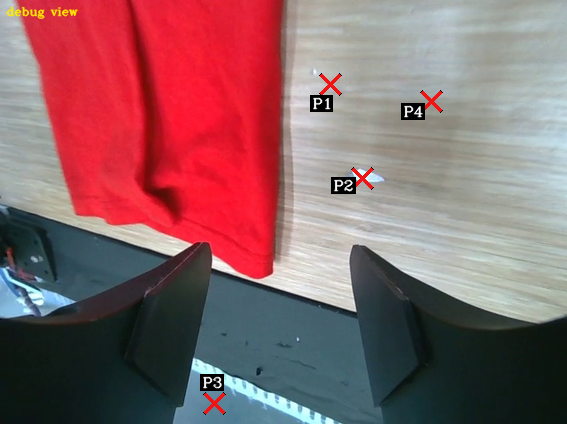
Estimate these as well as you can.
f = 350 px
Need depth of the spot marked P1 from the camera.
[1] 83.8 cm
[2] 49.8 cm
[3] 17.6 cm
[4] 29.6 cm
3
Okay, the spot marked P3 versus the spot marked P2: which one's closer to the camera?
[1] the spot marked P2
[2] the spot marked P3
1
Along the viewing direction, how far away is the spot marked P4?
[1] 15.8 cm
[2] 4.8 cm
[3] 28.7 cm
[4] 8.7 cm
1
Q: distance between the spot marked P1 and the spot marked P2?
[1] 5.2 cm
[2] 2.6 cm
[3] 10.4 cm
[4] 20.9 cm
1
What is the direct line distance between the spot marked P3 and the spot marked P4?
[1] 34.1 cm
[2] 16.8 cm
1
